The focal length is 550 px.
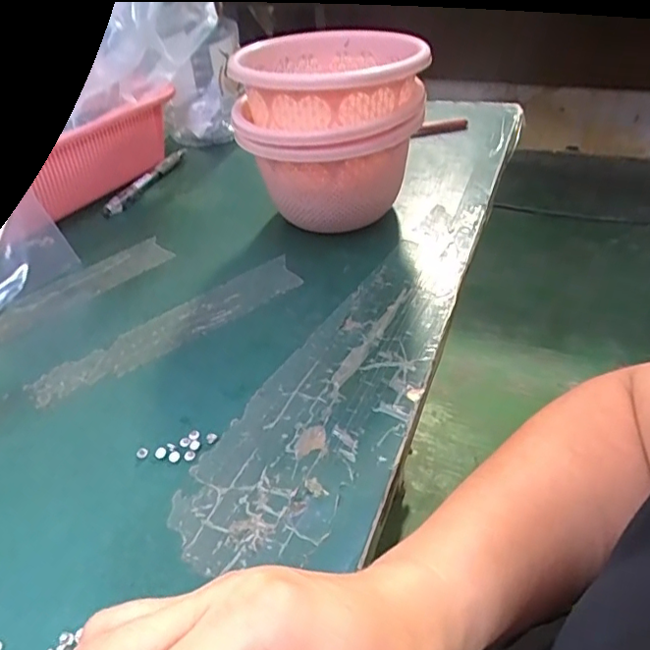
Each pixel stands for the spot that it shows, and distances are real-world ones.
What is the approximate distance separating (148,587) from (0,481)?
0.119m

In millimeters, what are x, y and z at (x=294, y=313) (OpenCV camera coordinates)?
(-22, -8, 390)

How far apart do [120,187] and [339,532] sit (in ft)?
1.341

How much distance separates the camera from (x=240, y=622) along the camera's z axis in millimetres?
148

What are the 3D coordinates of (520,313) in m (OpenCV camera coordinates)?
(0.519, -0.030, 1.460)

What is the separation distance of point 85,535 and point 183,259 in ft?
0.788

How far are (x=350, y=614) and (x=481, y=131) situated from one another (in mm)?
535

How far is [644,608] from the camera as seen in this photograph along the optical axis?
183 mm

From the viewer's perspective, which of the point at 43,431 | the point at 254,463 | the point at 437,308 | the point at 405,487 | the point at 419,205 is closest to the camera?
the point at 254,463

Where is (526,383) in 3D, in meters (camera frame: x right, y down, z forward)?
(0.443, 0.128, 1.211)

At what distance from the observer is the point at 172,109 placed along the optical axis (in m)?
0.632

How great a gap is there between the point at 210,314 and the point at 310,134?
144 mm

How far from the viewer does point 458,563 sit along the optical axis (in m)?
0.204

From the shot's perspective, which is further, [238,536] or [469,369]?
[469,369]

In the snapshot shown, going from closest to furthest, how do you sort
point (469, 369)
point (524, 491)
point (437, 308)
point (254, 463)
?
point (524, 491)
point (254, 463)
point (437, 308)
point (469, 369)

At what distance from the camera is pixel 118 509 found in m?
0.285

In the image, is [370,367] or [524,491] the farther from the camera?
[370,367]

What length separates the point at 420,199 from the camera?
47.7cm

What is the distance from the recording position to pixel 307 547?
260mm

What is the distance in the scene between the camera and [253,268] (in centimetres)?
43.1

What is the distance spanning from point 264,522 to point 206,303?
0.610ft

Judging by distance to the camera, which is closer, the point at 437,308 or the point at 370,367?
the point at 370,367

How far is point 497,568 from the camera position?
20.8 centimetres
